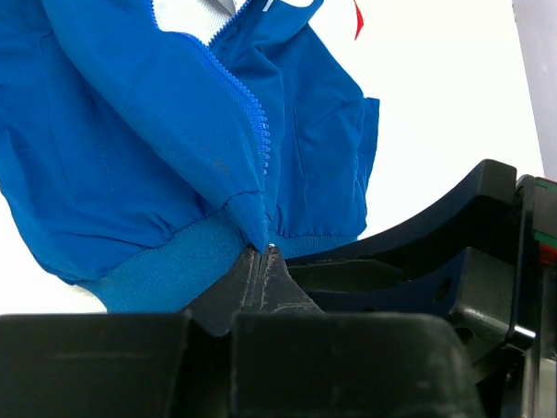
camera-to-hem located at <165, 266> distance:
199 millimetres
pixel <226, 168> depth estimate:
161 millimetres
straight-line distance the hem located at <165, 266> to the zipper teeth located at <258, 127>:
93 millimetres
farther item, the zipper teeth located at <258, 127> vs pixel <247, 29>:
pixel <247, 29>
